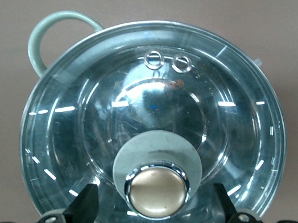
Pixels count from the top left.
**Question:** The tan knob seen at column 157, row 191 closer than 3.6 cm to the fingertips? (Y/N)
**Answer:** Y

